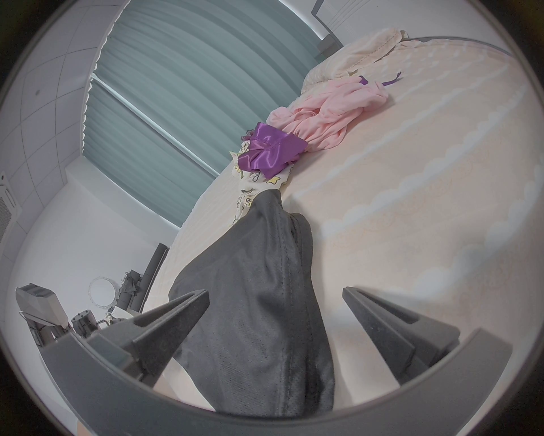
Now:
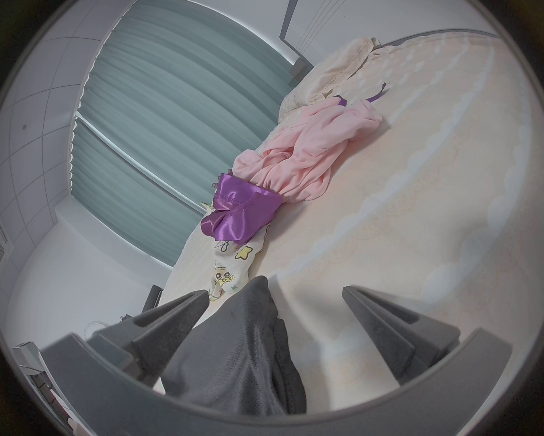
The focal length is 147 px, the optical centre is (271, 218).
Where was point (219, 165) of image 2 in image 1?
[236, 130]
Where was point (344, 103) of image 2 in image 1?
[365, 82]
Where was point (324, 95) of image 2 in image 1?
[349, 74]
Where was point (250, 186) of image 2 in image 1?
[282, 133]
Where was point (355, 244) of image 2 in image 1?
[358, 167]
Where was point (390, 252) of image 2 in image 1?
[380, 169]
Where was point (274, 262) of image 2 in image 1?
[297, 187]
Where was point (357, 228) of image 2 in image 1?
[361, 159]
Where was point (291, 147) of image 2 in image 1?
[317, 108]
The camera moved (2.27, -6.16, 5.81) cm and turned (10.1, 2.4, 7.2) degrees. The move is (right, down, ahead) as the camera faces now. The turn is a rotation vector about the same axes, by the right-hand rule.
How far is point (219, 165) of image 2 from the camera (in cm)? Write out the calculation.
Match in image 1: (236, 130)
Lens distortion: too large to triangulate
Depth by eye ≈ 143.7 cm
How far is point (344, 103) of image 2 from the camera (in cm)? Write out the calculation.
Match in image 1: (365, 82)
Lens distortion: too large to triangulate
Depth by eye ≈ 24.7 cm
